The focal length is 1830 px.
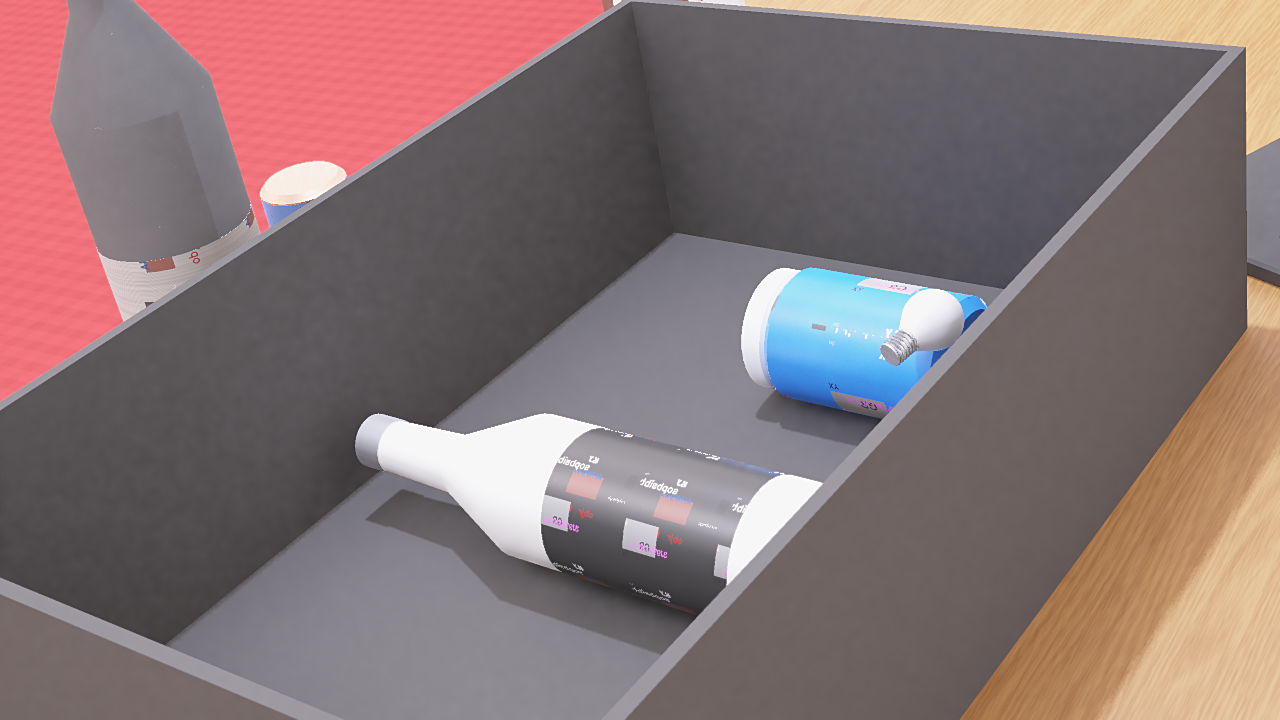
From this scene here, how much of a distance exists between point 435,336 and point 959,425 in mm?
411

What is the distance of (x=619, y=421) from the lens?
1055 mm

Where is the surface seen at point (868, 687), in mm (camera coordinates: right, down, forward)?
(91, 130, 725)

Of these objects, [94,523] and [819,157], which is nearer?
[94,523]

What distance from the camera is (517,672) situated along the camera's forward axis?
879 mm

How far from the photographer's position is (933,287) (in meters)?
1.124

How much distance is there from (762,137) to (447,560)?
360 mm

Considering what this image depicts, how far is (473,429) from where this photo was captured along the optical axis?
107.5 centimetres

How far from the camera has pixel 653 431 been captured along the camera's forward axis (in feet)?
3.411

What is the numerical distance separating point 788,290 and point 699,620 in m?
0.405

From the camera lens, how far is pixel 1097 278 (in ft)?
2.754

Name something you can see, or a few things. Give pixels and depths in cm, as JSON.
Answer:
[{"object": "jar", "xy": [835, 338], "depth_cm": 97.6}]

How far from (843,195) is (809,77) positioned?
0.080 m

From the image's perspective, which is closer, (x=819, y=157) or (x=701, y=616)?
(x=701, y=616)

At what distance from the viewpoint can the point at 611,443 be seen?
0.896 m

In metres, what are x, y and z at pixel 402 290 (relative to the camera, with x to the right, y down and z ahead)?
(-0.135, -0.040, 1.043)

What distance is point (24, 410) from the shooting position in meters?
0.851

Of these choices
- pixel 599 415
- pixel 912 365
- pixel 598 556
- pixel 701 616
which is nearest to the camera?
pixel 701 616
